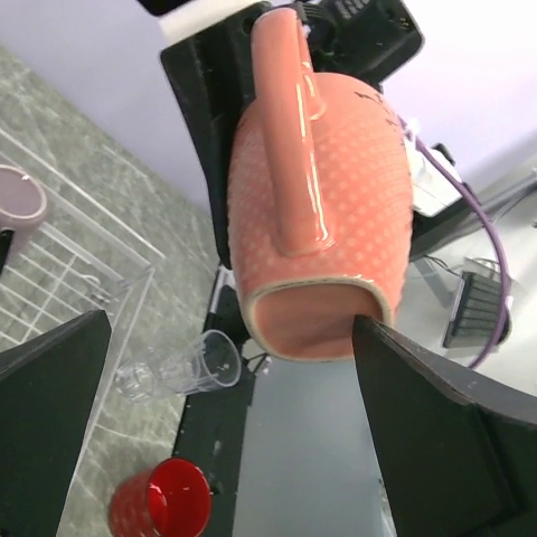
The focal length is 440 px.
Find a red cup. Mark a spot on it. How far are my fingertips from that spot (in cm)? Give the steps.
Where the fingertips would meet: pixel (229, 323), depth: about 14.9 cm
Red cup: pixel (162, 502), depth: about 53.5 cm
Ahead = object depth - fingertip depth = 53.5 - 14.9 = 38.6 cm
Right of the fingertips: about -9.8 cm
Down from the fingertips: about 26.7 cm
Total distance = sqrt(ahead^2 + right^2 + down^2) = sqrt(38.6^2 + (-9.8)^2 + 26.7^2) = 47.9 cm
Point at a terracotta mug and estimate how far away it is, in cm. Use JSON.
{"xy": [321, 189], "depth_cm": 14.0}
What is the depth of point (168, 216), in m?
0.854
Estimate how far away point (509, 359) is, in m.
1.295
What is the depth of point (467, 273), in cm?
79.1
